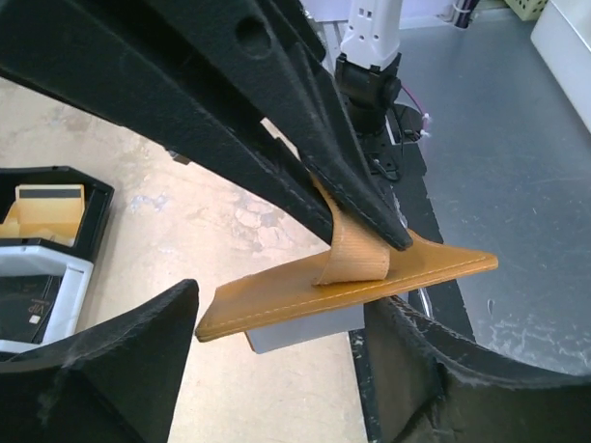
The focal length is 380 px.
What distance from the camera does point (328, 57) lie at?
72.9 centimetres

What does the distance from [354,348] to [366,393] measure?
5.1 cm

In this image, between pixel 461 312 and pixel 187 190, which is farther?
pixel 187 190

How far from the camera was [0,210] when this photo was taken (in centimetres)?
54.3

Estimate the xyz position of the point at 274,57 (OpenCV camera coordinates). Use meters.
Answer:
(-0.005, -0.041, 0.094)

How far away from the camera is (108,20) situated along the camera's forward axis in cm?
8.2

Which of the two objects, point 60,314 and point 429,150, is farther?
point 429,150

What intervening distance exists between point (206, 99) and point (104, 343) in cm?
6.3

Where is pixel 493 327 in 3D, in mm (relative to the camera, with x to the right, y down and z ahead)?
(244, 130, 451)

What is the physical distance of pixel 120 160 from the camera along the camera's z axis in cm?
61.7

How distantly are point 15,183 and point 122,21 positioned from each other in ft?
1.857

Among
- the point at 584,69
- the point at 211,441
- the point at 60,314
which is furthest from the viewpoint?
the point at 584,69

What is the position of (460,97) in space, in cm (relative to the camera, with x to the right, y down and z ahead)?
(29.0, -21.7, 65.5)

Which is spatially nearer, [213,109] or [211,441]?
[213,109]

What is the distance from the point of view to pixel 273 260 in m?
0.516

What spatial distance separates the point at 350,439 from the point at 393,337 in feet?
1.208

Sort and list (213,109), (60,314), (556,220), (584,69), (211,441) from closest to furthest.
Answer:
(213,109) < (211,441) < (60,314) < (556,220) < (584,69)

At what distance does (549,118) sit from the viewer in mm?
624

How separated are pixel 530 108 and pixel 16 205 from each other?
821 mm

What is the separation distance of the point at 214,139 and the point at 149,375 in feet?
0.212

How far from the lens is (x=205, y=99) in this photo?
9.8 centimetres

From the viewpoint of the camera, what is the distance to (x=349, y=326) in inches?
5.68

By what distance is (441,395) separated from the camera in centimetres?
6.7
